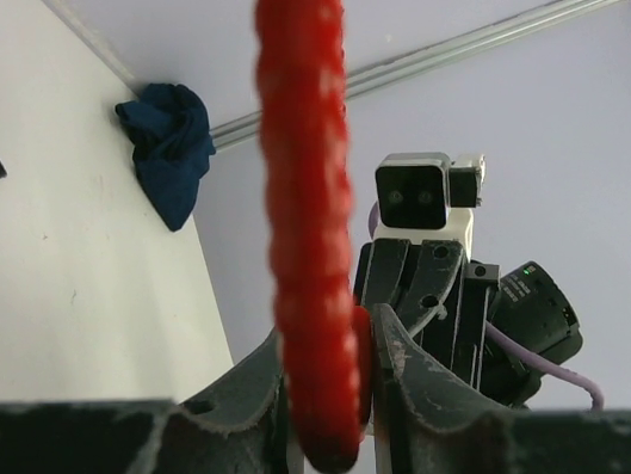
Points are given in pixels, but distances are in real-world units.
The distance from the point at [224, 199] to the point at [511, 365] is 693 mm.
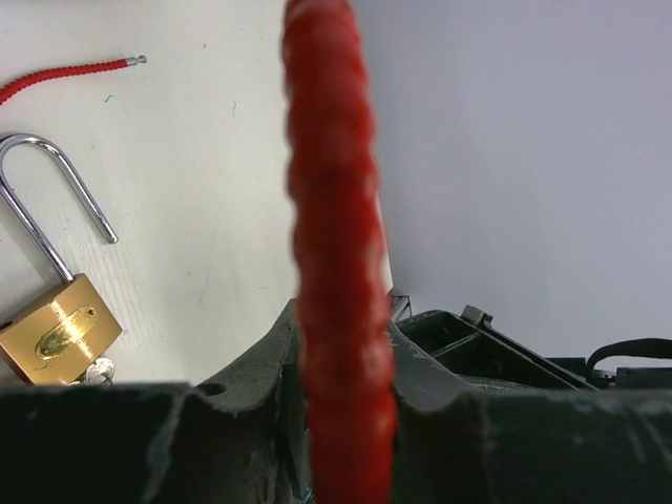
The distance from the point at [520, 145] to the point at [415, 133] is 182 mm.
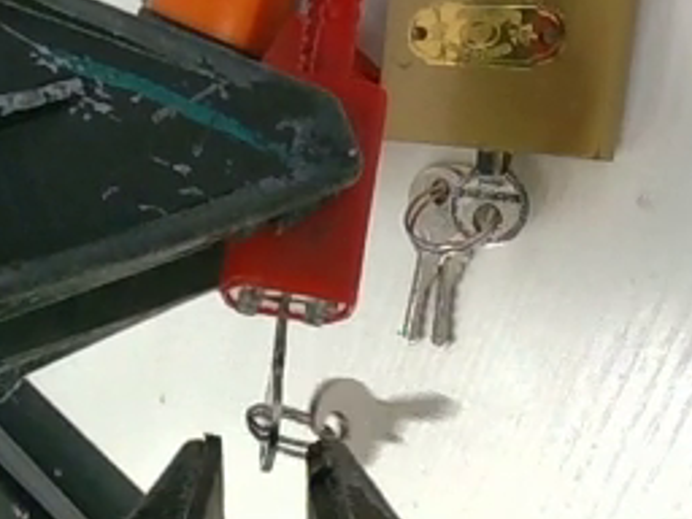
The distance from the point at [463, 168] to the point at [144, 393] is 139 mm.
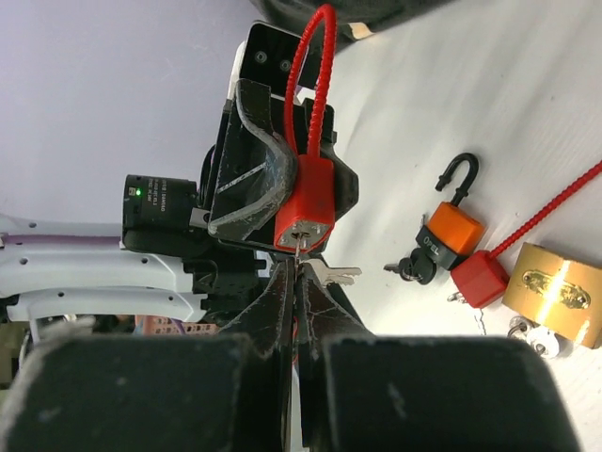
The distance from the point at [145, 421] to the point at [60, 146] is 700 mm.
